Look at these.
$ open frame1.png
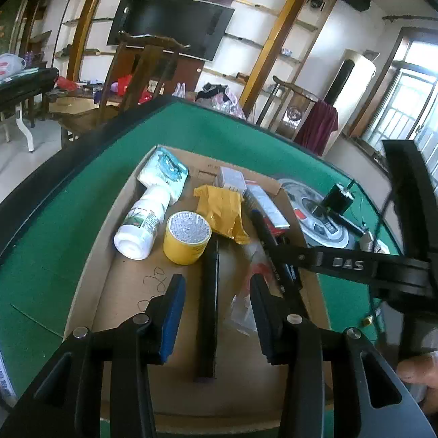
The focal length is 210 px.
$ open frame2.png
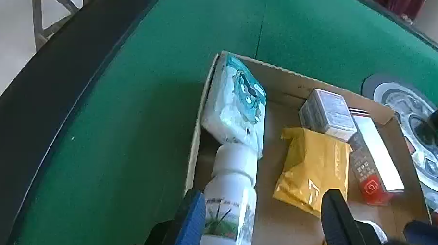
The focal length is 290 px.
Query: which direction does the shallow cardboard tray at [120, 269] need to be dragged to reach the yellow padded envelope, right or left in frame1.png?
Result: right
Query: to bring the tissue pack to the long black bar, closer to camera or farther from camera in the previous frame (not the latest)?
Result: closer
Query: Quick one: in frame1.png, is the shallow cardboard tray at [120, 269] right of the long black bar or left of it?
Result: left
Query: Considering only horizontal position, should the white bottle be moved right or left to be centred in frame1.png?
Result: right
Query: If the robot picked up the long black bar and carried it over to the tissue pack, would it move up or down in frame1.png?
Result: up
